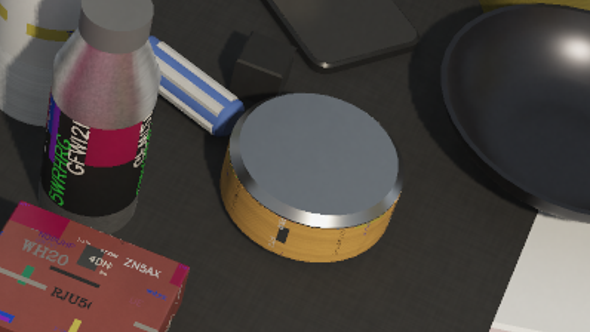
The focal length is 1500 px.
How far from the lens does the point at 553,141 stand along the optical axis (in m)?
0.793

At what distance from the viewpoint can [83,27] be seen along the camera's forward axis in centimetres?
61.6

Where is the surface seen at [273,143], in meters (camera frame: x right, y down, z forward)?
(-0.010, -0.011, 0.709)

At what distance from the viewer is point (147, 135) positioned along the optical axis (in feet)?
2.179

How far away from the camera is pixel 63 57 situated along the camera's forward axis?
0.635m

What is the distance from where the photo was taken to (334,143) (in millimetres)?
717

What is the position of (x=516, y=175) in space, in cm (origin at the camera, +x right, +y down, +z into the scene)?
(11.3, 0.5, 77.1)

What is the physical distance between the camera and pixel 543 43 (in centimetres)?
81.9

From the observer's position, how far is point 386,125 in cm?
78.2

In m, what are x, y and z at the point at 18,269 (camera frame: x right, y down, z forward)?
(-0.118, 0.044, 0.639)

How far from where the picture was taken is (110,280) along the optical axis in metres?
0.645

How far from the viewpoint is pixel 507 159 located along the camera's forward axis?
0.778m
